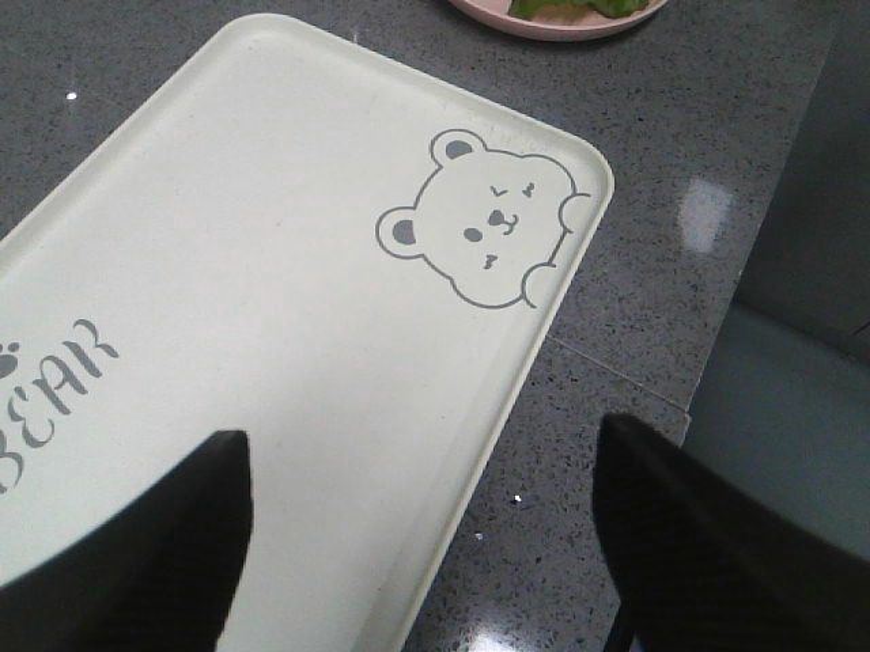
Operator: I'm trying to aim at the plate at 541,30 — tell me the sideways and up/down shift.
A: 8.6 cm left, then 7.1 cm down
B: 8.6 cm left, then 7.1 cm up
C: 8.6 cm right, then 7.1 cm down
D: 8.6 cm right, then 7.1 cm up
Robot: D
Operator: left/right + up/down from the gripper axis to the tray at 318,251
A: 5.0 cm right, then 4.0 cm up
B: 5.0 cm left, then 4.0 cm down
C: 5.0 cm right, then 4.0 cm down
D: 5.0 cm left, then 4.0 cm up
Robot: B
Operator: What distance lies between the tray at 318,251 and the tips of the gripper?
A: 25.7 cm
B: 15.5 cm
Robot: A
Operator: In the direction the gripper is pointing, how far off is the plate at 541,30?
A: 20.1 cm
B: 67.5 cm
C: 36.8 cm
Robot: C
